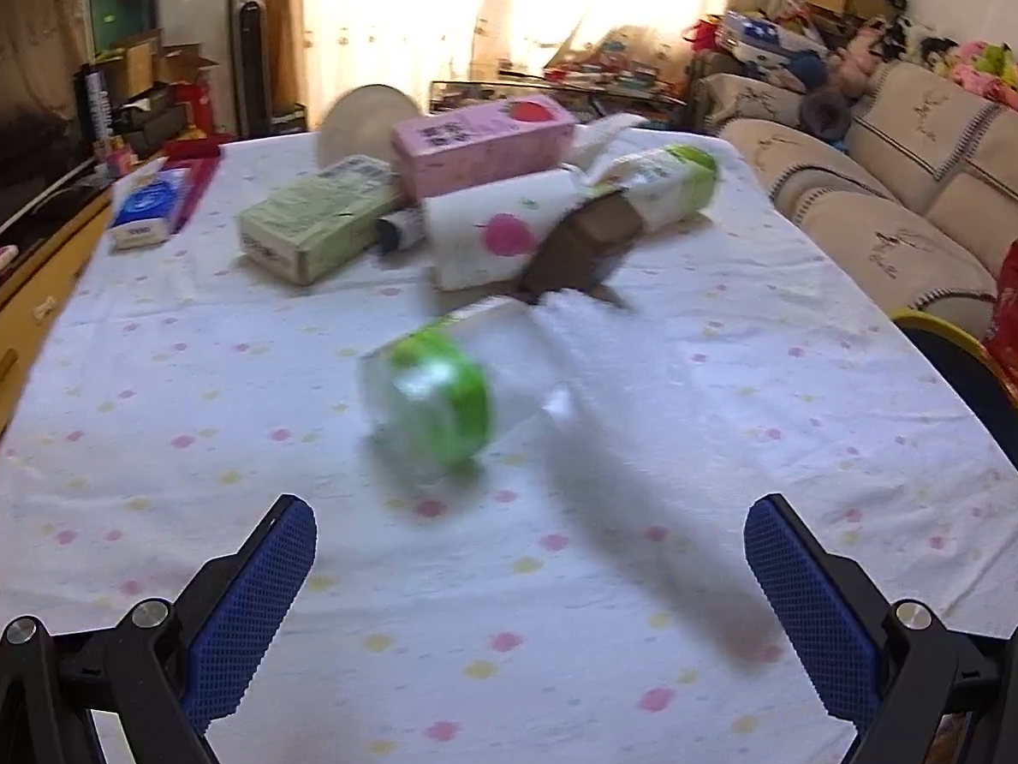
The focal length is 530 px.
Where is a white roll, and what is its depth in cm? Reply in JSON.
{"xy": [486, 233], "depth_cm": 27.1}
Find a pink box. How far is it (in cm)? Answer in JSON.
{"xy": [477, 144], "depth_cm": 31.9}
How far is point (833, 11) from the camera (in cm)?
181.0
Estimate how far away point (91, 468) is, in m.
0.183
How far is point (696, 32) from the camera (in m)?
2.292
